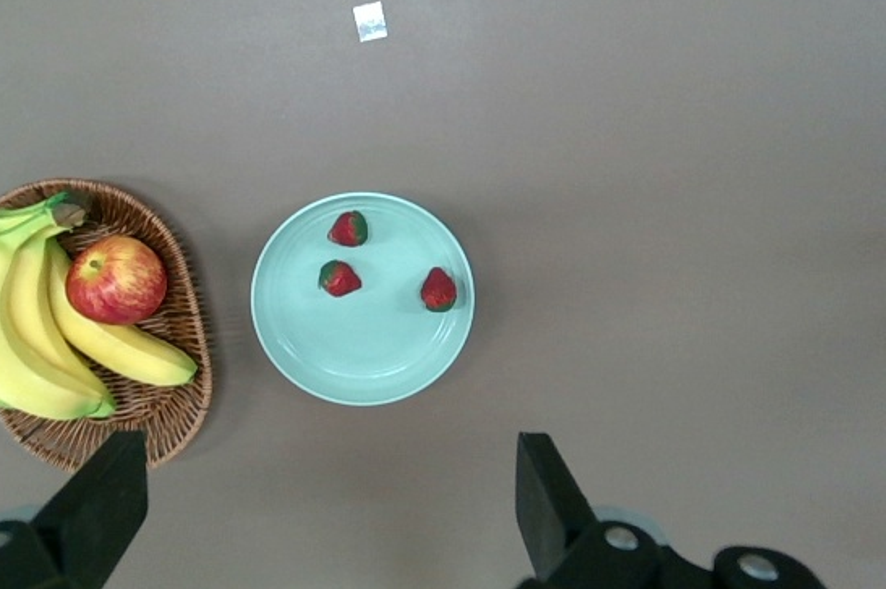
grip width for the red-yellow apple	7.6 centimeters
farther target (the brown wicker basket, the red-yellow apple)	the brown wicker basket
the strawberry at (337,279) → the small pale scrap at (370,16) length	22.7 centimeters
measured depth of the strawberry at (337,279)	54.9 centimeters
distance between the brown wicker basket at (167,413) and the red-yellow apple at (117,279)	16.1 centimeters
